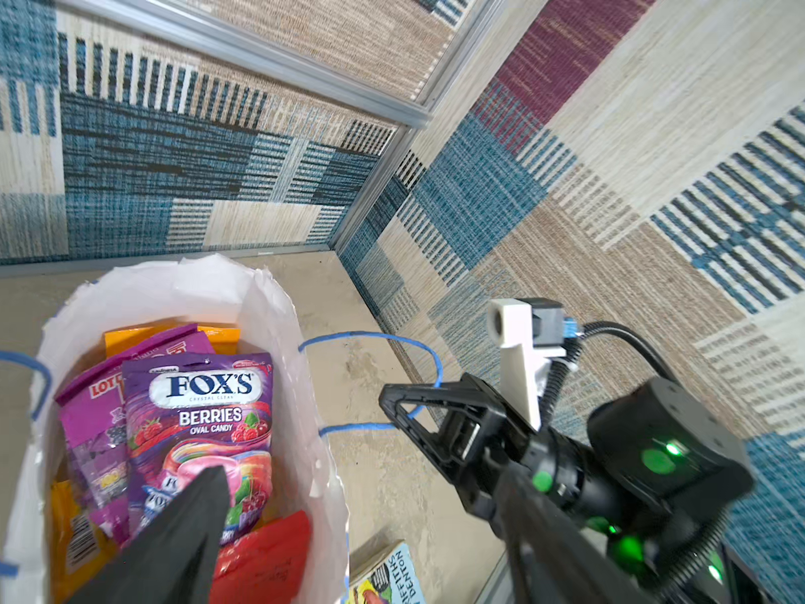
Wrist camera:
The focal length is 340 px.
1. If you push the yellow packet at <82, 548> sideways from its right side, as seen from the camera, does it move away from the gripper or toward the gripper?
away from the gripper
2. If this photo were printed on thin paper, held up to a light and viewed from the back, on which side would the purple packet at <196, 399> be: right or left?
right
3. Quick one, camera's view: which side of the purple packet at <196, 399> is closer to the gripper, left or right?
right
